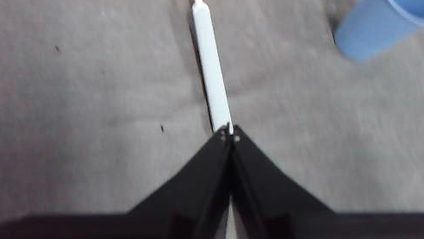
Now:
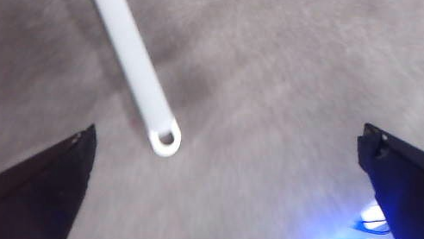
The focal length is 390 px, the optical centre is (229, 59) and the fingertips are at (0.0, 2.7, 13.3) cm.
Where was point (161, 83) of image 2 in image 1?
[227, 108]
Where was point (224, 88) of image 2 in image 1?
[268, 124]
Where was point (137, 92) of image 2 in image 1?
[213, 106]
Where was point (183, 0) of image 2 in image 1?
[250, 64]
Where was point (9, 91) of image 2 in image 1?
[136, 85]
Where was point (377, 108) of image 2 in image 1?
[381, 174]
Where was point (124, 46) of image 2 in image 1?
[211, 76]
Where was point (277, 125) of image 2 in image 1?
[301, 160]
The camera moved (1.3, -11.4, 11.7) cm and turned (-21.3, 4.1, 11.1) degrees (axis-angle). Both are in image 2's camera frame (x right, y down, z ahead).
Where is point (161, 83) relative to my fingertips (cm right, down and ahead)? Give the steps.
Match in image 1: (227, 108)
Lens distortion: small
Without the rotation = (227, 108) rotated by (21.3, -4.1, -11.1) degrees = (194, -36)
Shift in y = -36 - 83 = -119 px
Pixels from centre = -36 - 59 = -95 px
Depth = (focal length × move down - pixels from centre × move ahead) / shift = (390 × (-11.4) - (-95) × 11.7) / (-119) = (-4446 - (-1111.5)) / (-119) = -3334.5 / (-119) = 28.0 cm
Right of the camera = (x - centre x) × depth / focal length = (161 - 229) × 28.0 / 390 = -4.9 cm
Down from the camera = (y - centre y) × depth / focal length = (83 - 59) × 28.0 / 390 = 1.7 cm
Offset = (right, down, depth) - fingertips = (-4.9, 1.7, 28.0) - (0.0, 2.7, 13.3) = (-4.9, -1.0, 14.7) cm
Between the fingers? no
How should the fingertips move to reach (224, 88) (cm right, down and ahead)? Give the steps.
Match in image 1: (268, 124)
Lens distortion: small
Without the rotation = (268, 124) rotated by (21.3, -4.1, -11.1) degrees = (238, -28)
Shift in y = -28 - 88 = -116 px
Pixels from centre = -28 - 59 = -87 px
Depth = (focal length × move down - pixels from centre × move ahead) / shift = (390 × (-11.4) - (-87) × 11.7) / (-116) = (-4446 - (-1017.9)) / (-116) = -3428.1 / (-116) = 29.6 cm
Right of the camera = (x - centre x) × depth / focal length = (224 - 229) × 29.6 / 390 = -0.4 cm
Down from the camera = (y - centre y) × depth / focal length = (88 - 59) × 29.6 / 390 = 2.2 cm
Offset = (right, down, depth) - fingertips = (-0.4, 2.2, 29.6) - (0.0, 2.7, 13.3) = (-0.4, -0.5, 16.3) cm
Between the fingers? no
